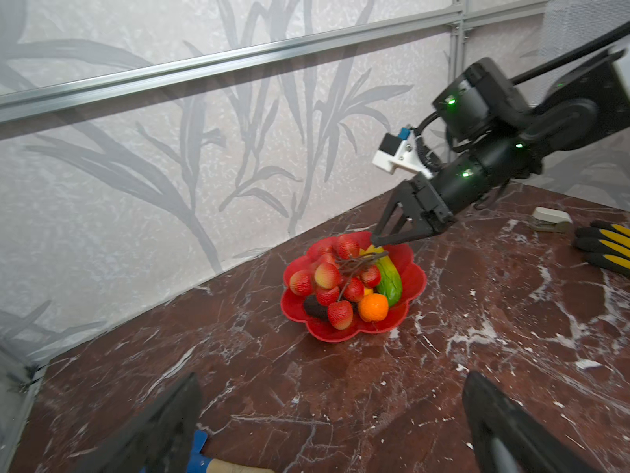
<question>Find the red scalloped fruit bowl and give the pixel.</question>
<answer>column 295, row 302</answer>
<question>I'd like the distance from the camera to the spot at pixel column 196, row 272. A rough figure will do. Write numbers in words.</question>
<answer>Six hundred sixty-two millimetres</answer>
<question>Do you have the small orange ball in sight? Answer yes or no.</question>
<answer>Yes</answer>
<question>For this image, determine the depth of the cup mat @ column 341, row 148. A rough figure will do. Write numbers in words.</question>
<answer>No cup mat in this image</answer>
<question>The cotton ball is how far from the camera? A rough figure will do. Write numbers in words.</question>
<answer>No cotton ball visible</answer>
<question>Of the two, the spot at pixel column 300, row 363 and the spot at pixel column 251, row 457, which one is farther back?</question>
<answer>The spot at pixel column 300, row 363</answer>
